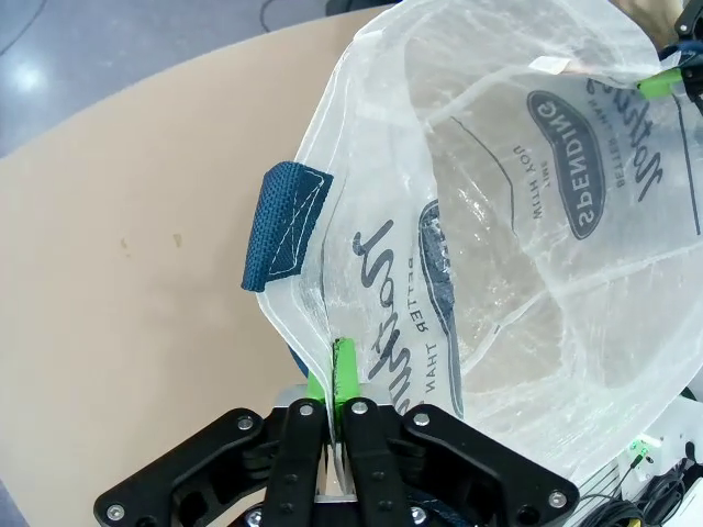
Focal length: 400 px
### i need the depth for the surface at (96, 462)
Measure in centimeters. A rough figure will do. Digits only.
34

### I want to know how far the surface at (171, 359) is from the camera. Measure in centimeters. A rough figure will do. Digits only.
36

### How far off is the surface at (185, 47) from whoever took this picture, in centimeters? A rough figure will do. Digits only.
124

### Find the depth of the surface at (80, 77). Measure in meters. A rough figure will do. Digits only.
1.15

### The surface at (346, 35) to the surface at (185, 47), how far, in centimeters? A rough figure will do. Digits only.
116

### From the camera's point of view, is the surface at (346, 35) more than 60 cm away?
No

